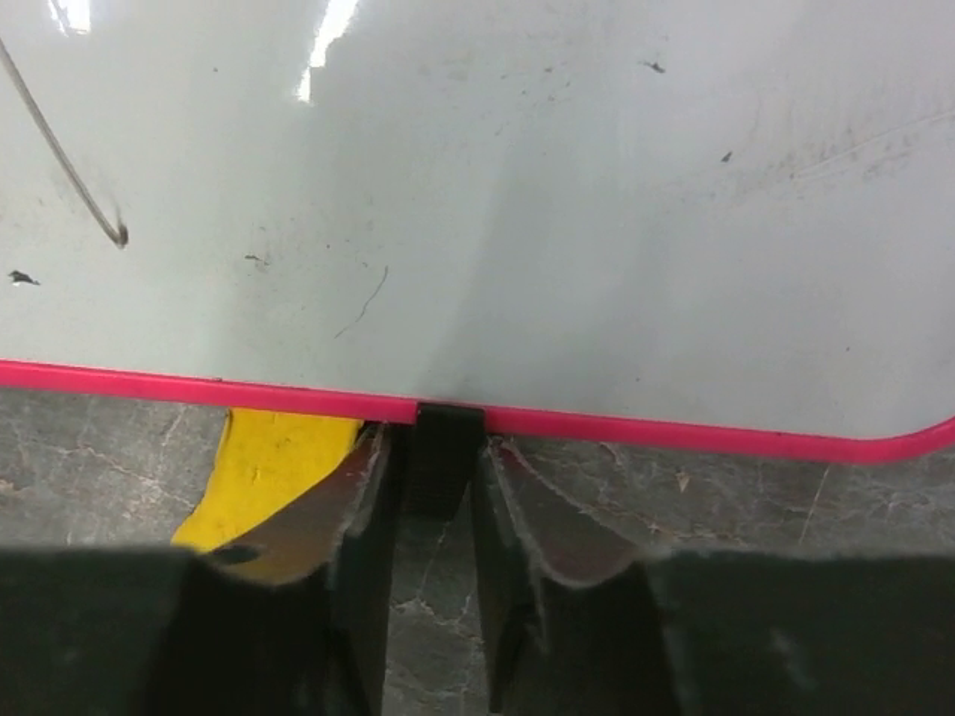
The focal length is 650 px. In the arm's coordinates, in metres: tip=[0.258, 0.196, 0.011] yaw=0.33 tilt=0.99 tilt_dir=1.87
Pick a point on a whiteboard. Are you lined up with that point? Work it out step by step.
Whiteboard: pixel (679, 212)
Going straight down, the gripper lands at: (434, 432)
Error right in the image ≈ 0.039 m
Error up in the image ≈ 0.035 m
Image right, in the arm's axes = (cos(yaw), sin(yaw)) = (cos(0.33), sin(0.33)) = (0.946, 0.324)
Image up, in the arm's axes = (-sin(yaw), cos(yaw)) = (-0.324, 0.946)
Move = error right × image right + error up × image up = 0.039 × (0.946, 0.324) + 0.035 × (-0.324, 0.946) = (0.026, 0.046) m
New position = tip + move = (0.258, 0.196) + (0.026, 0.046) = (0.284, 0.242) m
Length of the move = √(0.026² + 0.046²) = 0.053 m
Lined up (within 0.02 m)? 0.053 ≥ 0.02, so no
